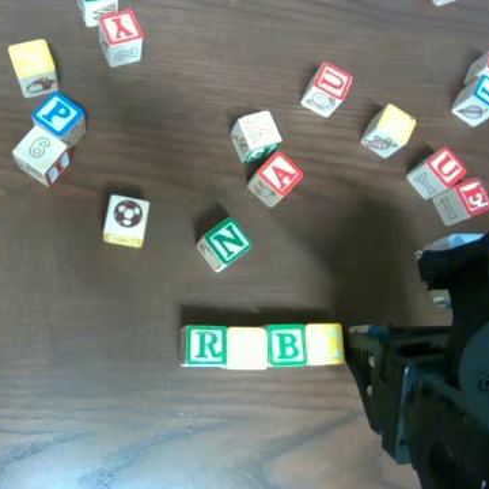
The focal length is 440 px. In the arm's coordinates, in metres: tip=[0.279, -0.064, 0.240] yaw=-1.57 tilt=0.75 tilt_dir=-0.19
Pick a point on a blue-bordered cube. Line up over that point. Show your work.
Blue-bordered cube: at (57, 116)
Where the gripper would land: (124, 378)
Error right in the picture ≈ -0.062 m
Error up in the picture ≈ 0.193 m
Picture right, in the arm's axes = (cos(yaw), sin(yaw)) = (cos(-1.57), sin(-1.57)) = (0.001, -1.000)
Picture up, in the arm's axes = (-sin(yaw), cos(yaw)) = (1.000, 0.001)
Move = error right × picture right + error up × picture up = -0.062 × (0.001, -1.000) + 0.193 × (1.000, 0.001) = (0.193, 0.062) m
New position = tip + move = (0.279, -0.064) + (0.193, 0.062) = (0.472, -0.002) m
Distance to move = √(0.193² + 0.062²) = 0.203 m
Lined up before the move (within 0.02 m)? 0.203 ≥ 0.02, so no
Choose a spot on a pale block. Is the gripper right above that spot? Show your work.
Pale block: at (121, 35)
Where the gripper would land: (124, 378)
Error right in the picture ≈ -0.018 m
Error up in the picture ≈ 0.273 m
Picture right, in the arm's axes = (cos(yaw), sin(yaw)) = (cos(-1.57), sin(-1.57)) = (0.001, -1.000)
Picture up, in the arm's axes = (-sin(yaw), cos(yaw)) = (1.000, 0.001)
Move = error right × picture right + error up × picture up = -0.018 × (0.001, -1.000) + 0.273 × (1.000, 0.001) = (0.273, 0.018) m
New position = tip + move = (0.279, -0.064) + (0.273, 0.018) = (0.552, -0.046) m
Distance to move = √(0.273² + 0.018²) = 0.274 m
Lined up (within 0.02 m)? 0.274 ≥ 0.02, so no
